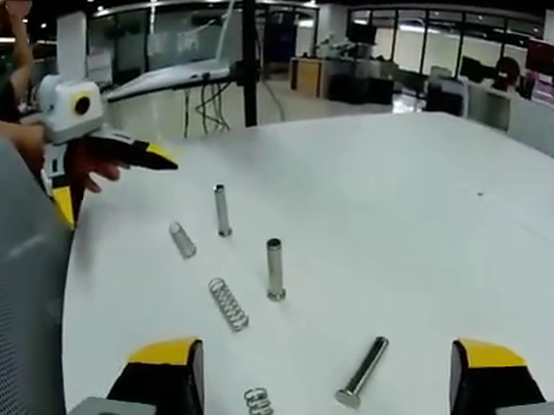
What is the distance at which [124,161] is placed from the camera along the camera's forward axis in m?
0.339

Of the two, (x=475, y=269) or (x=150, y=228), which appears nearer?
(x=475, y=269)

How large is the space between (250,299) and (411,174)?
382mm

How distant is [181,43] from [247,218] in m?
5.423

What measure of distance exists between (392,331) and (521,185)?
0.511m

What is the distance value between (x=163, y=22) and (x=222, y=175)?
5.703m

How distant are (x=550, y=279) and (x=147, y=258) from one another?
1.552 ft

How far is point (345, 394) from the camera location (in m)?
0.165

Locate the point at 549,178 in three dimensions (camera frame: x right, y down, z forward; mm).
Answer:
(682, -84, 505)

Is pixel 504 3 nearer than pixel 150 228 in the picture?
No

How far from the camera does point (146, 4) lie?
4190 mm

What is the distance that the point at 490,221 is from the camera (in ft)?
1.132

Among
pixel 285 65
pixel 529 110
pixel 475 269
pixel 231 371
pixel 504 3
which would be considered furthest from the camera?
pixel 285 65

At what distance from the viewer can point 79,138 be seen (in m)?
0.301

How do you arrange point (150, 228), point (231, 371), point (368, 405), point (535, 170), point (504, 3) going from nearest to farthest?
point (368, 405) → point (231, 371) → point (150, 228) → point (535, 170) → point (504, 3)

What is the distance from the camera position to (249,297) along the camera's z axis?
0.251 m

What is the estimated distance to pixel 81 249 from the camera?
1.036 ft

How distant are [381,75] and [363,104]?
0.655 meters

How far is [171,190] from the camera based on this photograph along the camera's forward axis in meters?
0.441

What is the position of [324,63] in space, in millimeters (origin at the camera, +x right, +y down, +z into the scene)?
(747, -2494, 4588)

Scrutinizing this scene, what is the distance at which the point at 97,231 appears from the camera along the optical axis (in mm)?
351

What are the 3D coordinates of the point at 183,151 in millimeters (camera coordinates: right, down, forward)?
(-199, -117, 596)

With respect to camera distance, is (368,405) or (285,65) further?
(285,65)
